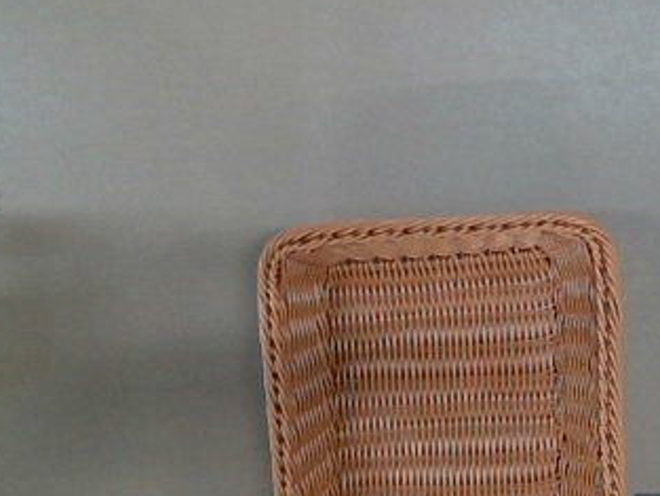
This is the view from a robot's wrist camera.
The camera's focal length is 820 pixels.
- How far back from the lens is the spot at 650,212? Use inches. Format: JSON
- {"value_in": 22.5}
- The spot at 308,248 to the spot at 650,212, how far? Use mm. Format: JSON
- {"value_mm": 249}
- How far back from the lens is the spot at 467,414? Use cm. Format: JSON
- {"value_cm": 61.2}
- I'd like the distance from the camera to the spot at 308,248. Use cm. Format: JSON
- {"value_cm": 58.2}
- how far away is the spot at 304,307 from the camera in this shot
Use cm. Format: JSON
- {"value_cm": 61.0}
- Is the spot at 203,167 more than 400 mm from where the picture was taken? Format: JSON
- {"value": true}
